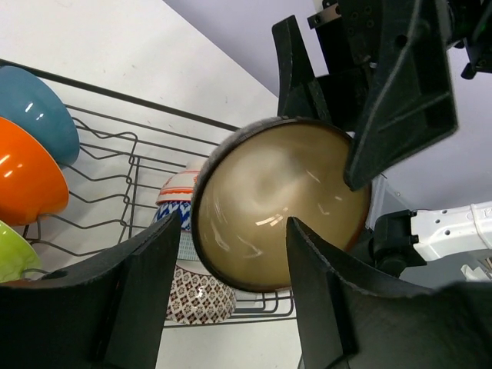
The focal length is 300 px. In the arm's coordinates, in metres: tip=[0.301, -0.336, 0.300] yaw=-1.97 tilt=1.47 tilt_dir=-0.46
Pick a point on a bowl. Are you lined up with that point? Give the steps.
Bowl: pixel (33, 184)
Going straight down, the gripper lands at: (212, 240)
Error right in the picture ≈ -0.123 m
Error up in the picture ≈ 0.077 m
Picture right, in the arm's axes = (cos(yaw), sin(yaw)) = (cos(-1.97), sin(-1.97)) = (-0.389, -0.921)
Picture up, in the arm's axes = (-sin(yaw), cos(yaw)) = (0.921, -0.389)
Move = error right · picture right + error up · picture up = -0.123 · (-0.389, -0.921) + 0.077 · (0.921, -0.389) = (0.119, 0.083) m
Target = tip + move = (0.301, -0.336) + (0.119, 0.083) = (0.420, -0.253) m
Distance to move = √(0.119² + 0.083²) = 0.145 m
Lined up (within 0.02 m)? 0.145 ≥ 0.02, so no
